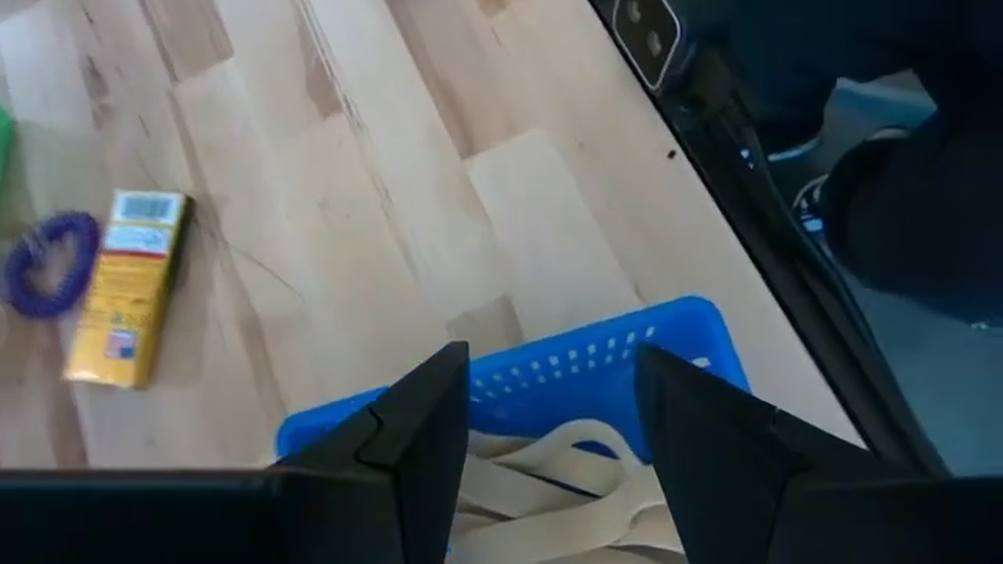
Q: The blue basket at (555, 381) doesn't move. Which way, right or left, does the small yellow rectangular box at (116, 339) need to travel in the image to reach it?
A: right
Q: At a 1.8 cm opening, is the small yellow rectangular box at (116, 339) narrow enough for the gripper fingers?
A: no
